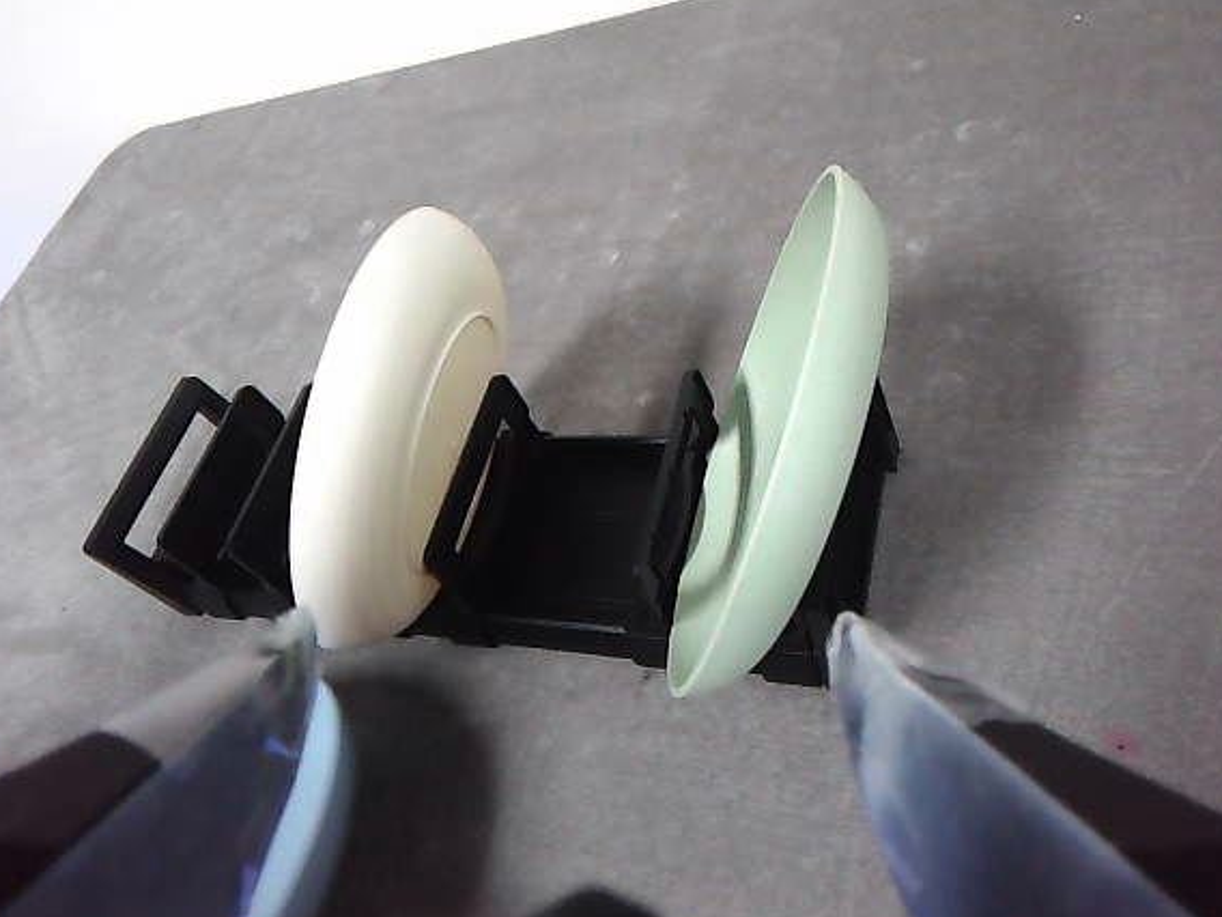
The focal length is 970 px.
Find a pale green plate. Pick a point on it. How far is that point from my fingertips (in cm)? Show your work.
Where the fingertips would meet: pixel (577, 642), depth ~ 13.4 cm
Pale green plate: pixel (788, 438), depth ~ 26.7 cm
Ahead = object depth - fingertip depth = 26.7 - 13.4 = 13.3 cm
Right of the fingertips ~ 5.8 cm
Down from the fingertips ~ -3.1 cm
Total distance = sqrt(ahead**2 + right**2 + down**2) = sqrt(13.3**2 + 5.8**2 + (-3.1)**2) = 14.8 cm
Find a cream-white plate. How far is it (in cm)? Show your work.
Pixel: (394, 448)
Edges: (328, 647), (452, 216)
Span in the image = sqrt((452 - 328)**2 + (647 - 216)**2) = 448 px
Real span ~ 18.1 cm
Distance from the camera = focal length * real span / span in the image = 970 * 18.1 / 448 = 39.2 cm
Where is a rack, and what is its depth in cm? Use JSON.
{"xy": [562, 511], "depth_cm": 49.7}
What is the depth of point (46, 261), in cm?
92.6
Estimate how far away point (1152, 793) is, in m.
0.087
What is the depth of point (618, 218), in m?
0.619
